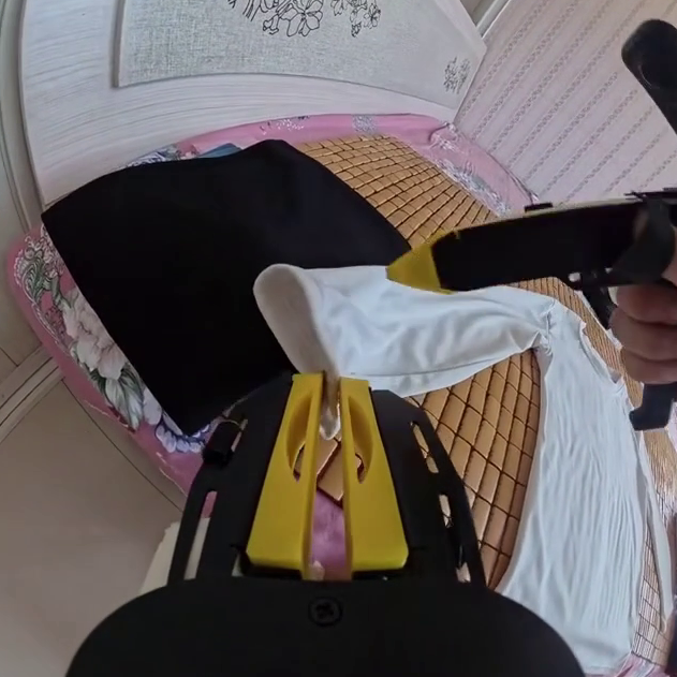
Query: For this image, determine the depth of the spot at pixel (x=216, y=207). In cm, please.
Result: 25.3 centimeters
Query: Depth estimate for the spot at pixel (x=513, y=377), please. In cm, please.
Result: 39.3 centimeters
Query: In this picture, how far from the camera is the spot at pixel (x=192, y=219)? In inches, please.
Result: 9.3 inches
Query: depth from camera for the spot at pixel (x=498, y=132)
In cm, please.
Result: 147.2 centimeters
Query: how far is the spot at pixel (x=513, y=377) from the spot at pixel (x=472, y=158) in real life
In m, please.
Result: 1.248 meters
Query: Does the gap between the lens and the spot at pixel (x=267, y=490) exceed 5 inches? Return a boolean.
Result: false
